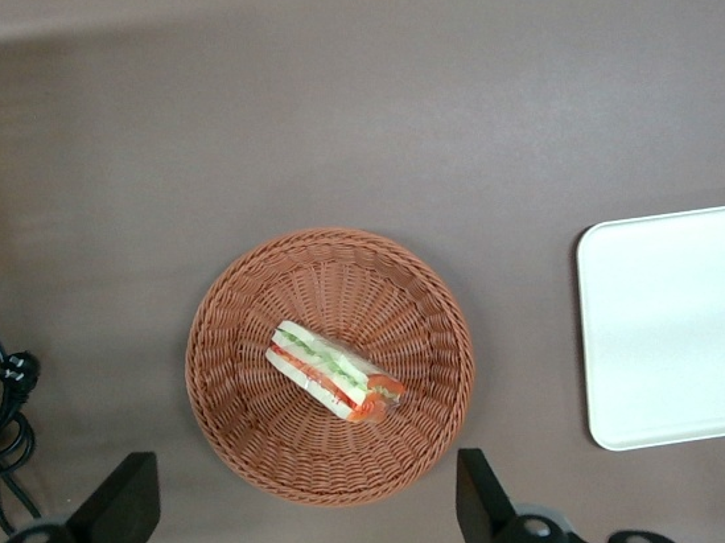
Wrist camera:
lens-to-point (322, 160) distance (m) ... 0.551
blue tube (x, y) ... not in the image
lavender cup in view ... no
the reddish-brown wicker basket at pixel (229, 419) depth (m) ... 0.544
